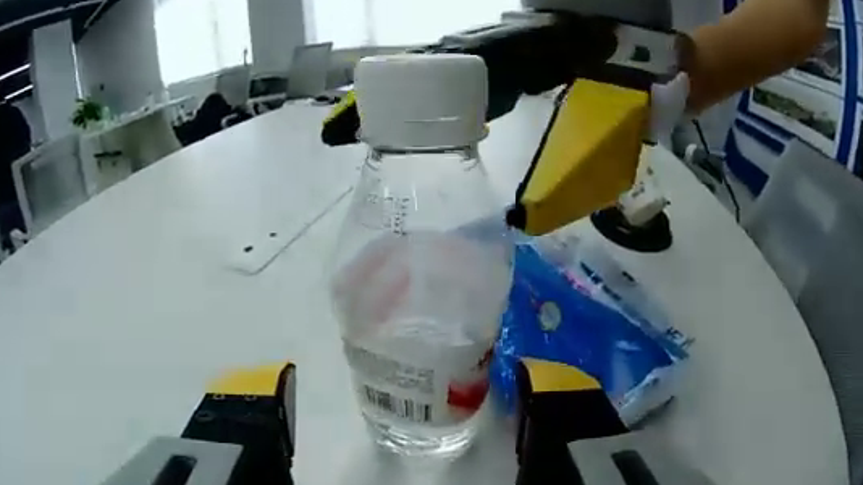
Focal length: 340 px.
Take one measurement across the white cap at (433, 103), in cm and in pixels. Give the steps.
Real span ≈ 2.9 cm
Edges: (357, 103), (487, 103)
Span in pixels = 487 - 357 = 130 px
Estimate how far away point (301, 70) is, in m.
2.06
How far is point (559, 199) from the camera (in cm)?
7.2
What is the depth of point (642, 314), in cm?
20.3
